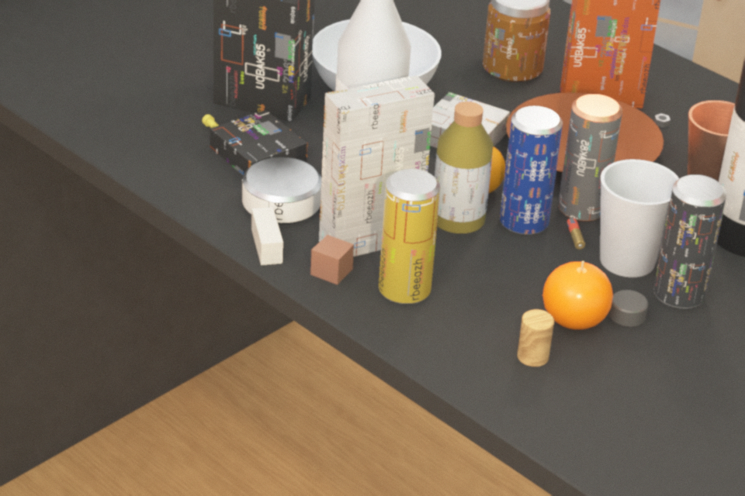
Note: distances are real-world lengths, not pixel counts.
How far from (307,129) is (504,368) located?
0.46m

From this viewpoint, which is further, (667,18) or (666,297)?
(667,18)

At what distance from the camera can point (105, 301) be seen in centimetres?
266.7

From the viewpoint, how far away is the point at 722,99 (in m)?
2.10

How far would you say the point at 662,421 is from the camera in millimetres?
1609

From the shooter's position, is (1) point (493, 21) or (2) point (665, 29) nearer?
(1) point (493, 21)

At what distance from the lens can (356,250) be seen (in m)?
1.79

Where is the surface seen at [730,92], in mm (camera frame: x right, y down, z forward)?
(440, -191, 2113)

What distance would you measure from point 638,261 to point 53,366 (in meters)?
1.17

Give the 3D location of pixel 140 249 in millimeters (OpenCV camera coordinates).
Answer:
(-361, 2, 2672)

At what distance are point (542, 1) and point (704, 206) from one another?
0.48m

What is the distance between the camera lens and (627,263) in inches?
70.05

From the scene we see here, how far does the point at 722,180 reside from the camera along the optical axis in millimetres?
1817

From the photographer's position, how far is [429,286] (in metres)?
1.73

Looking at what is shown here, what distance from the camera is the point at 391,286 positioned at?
1721 millimetres

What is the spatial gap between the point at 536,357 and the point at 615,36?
1.695 feet

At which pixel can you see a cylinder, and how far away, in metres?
[535,338], 1.643 metres

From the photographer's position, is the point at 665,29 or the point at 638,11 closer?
the point at 638,11

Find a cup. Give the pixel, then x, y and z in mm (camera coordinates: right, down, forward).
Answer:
(633, 215), at (263, -32, 1736)
